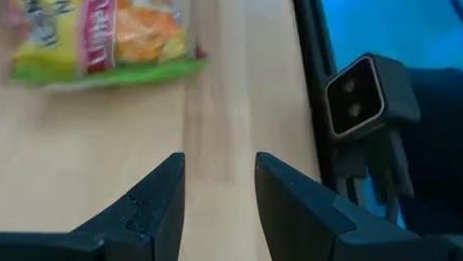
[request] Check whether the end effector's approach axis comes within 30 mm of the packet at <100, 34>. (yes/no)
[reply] no
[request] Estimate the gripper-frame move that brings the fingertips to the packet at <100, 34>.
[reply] 60 mm left / 31 mm up / 92 mm forward
